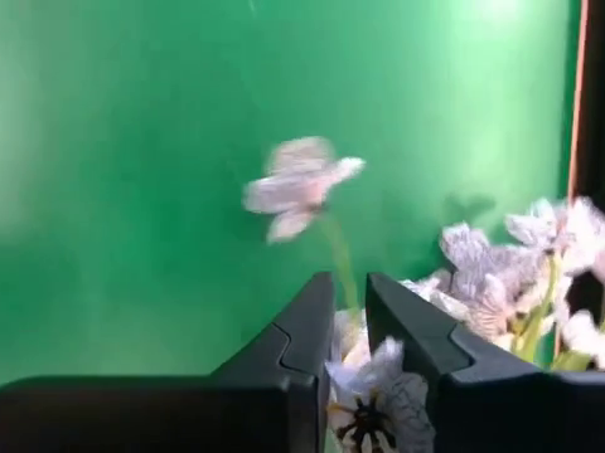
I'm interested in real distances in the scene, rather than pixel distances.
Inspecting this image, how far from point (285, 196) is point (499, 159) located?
104 millimetres

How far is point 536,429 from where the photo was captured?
0.130 feet

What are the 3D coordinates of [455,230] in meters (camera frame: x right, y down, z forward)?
(0.062, 0.002, 0.163)

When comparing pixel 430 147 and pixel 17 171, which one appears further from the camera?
pixel 430 147

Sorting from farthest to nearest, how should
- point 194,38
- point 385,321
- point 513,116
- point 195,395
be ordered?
1. point 513,116
2. point 194,38
3. point 385,321
4. point 195,395

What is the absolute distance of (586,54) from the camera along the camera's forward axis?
185mm

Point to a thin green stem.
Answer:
[535, 330]

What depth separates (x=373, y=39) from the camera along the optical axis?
0.462 ft

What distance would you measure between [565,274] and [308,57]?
0.123 metres

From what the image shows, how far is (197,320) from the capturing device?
130 mm

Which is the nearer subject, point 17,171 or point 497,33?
point 17,171

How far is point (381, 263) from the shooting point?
0.515ft

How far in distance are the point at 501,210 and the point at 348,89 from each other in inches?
3.68

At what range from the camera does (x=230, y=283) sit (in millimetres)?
134

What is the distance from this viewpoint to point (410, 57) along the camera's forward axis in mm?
148

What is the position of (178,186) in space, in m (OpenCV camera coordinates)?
(-0.036, -0.012, 0.121)

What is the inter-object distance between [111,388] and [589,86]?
0.757 feet

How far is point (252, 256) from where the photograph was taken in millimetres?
135
